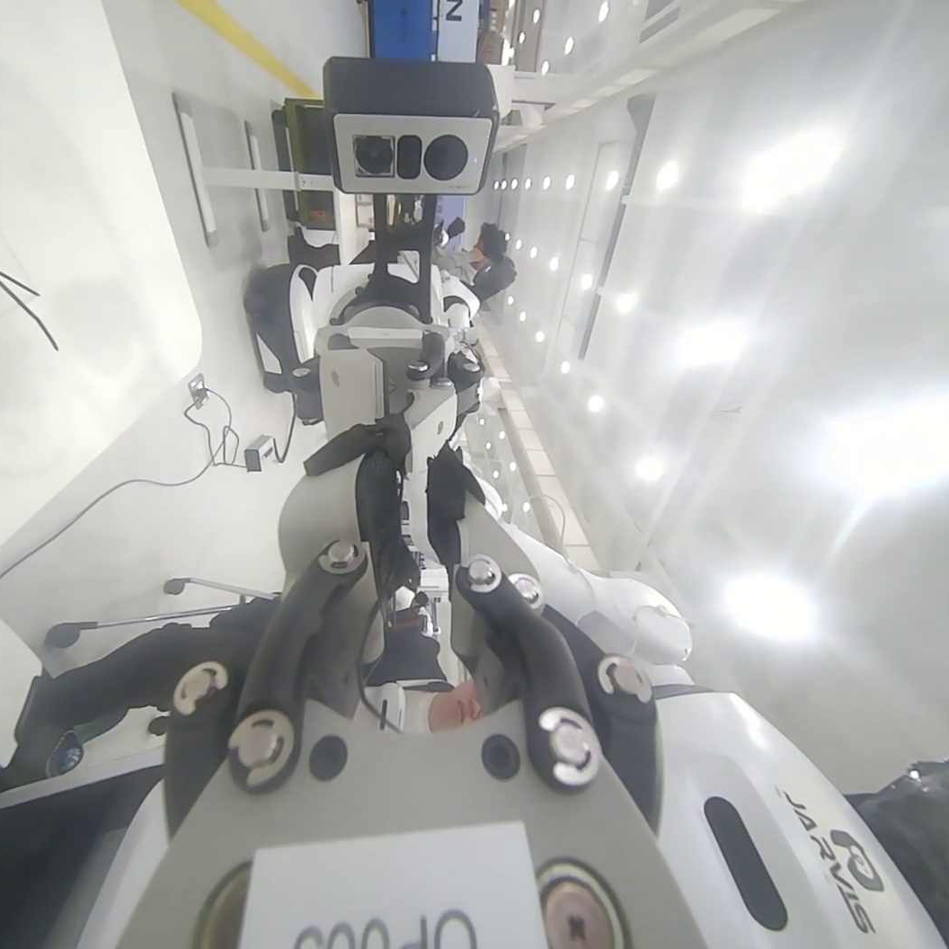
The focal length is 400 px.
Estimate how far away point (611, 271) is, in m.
5.33
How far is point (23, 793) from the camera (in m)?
0.48
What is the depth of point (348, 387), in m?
0.14
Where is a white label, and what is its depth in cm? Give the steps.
Position in the image: (457, 888)
Edge pixels: (250, 885), (536, 885)
Apparent span = 536 − 250 = 286 px
Real span ≈ 3.3 cm
Depth = focal length × real span / apparent span = 400 × 3.3 / 286 = 4.6 cm
